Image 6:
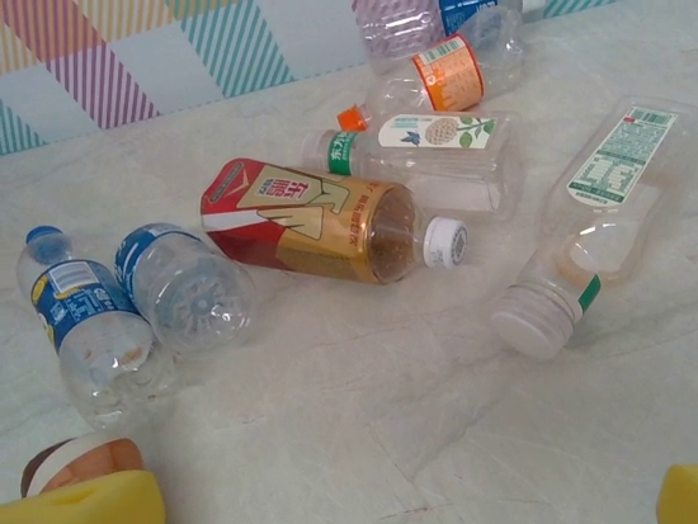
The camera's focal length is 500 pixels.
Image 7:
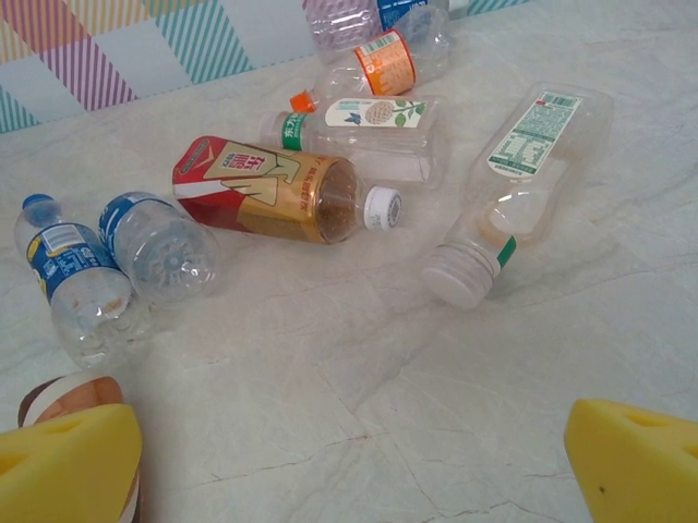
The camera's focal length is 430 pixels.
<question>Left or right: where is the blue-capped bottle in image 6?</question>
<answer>Left.</answer>
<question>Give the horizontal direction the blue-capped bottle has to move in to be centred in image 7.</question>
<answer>Right.</answer>
